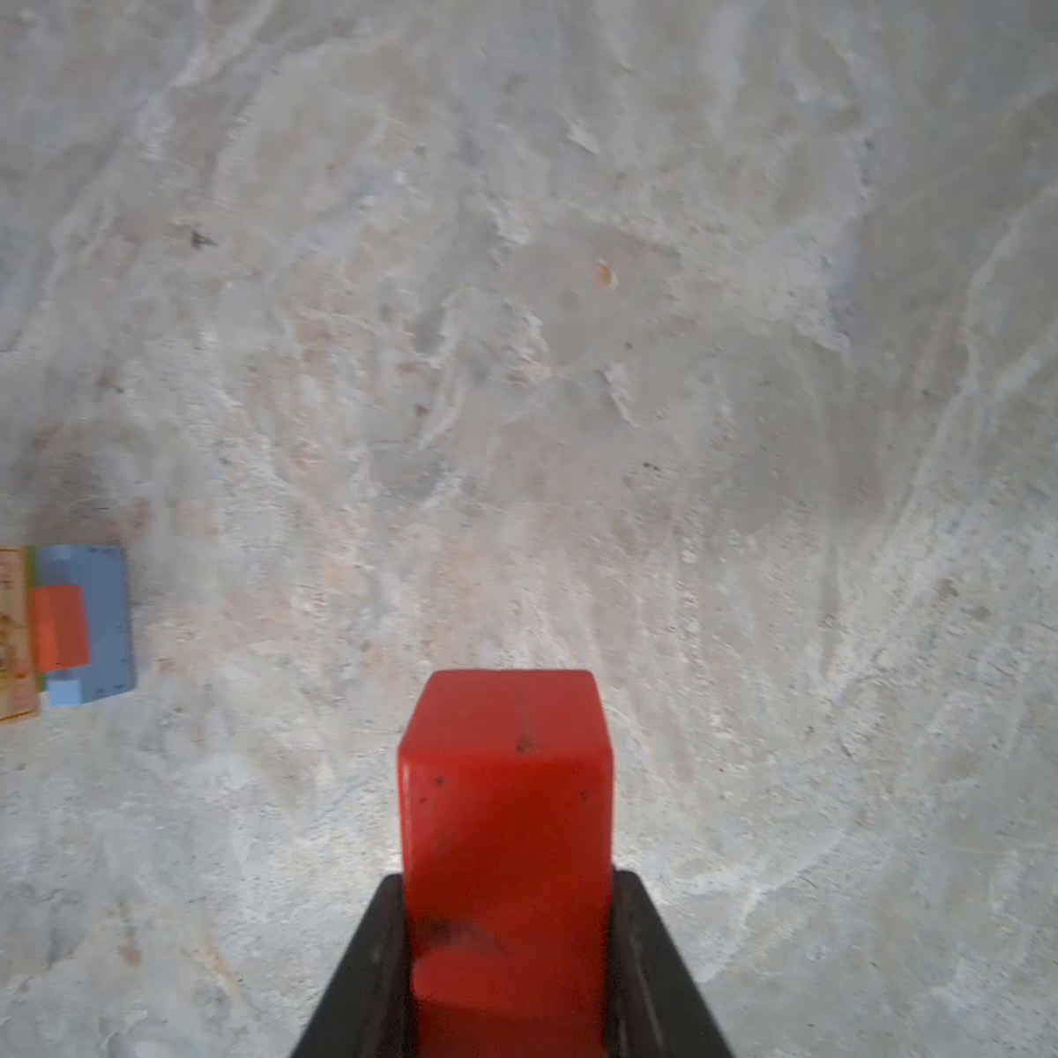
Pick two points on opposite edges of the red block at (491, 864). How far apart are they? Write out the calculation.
Real size ≈ 2.8 cm
Opposite edges: (404, 864), (611, 864)
Size in the image = 611 - 404 = 207 px
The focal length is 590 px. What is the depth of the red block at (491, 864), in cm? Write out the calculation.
Distance = focal length × real size / size in the image = 590 × 2.8 / 207 = 8.0 cm
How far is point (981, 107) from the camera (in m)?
0.210
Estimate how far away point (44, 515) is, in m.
0.272
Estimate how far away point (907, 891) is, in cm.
21.8
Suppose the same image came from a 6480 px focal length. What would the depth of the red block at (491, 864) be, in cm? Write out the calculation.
Distance = focal length × real size / size in the image = 6480 × 2.8 / 207 = 87.7 cm
